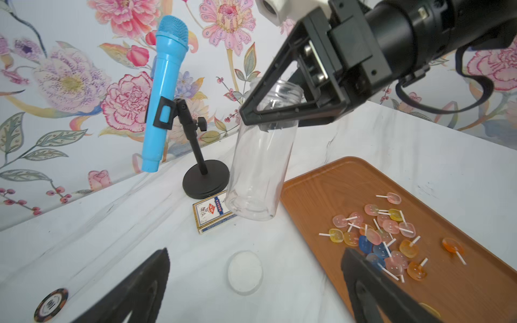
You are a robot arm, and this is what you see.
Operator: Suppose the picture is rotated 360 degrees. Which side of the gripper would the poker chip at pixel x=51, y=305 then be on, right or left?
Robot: Left
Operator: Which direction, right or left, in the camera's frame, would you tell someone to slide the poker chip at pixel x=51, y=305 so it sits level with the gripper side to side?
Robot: Right
